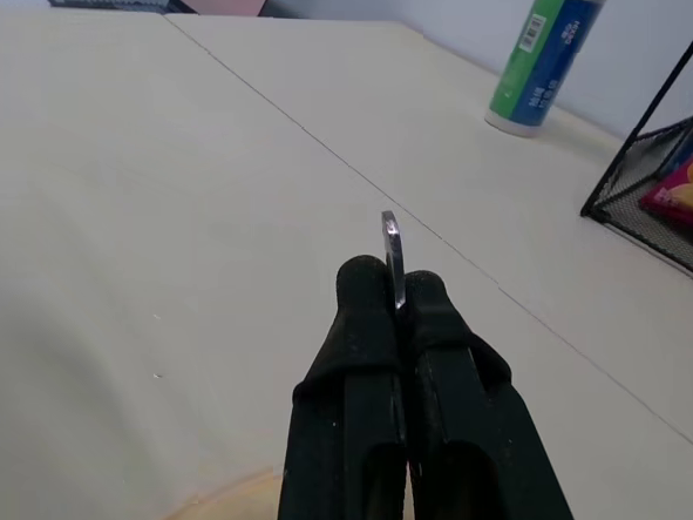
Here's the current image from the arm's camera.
1. How far does the point at column 121, row 436 lie from the point of view of this shot?
Approximately 15.3 centimeters.
2. How far does the point at column 142, row 430 lie from the point of view of this shot?
Approximately 15.6 centimeters.
3. How far does the point at column 119, row 297 lie from the point of view of this shot?
Approximately 19.8 centimeters.
4. How far does the point at column 313, row 433 lie from the point of view of this shot?
Approximately 6.2 centimeters.
5. How far does the point at column 503, row 237 lie from the point of view of this shot?
Approximately 31.1 centimeters.
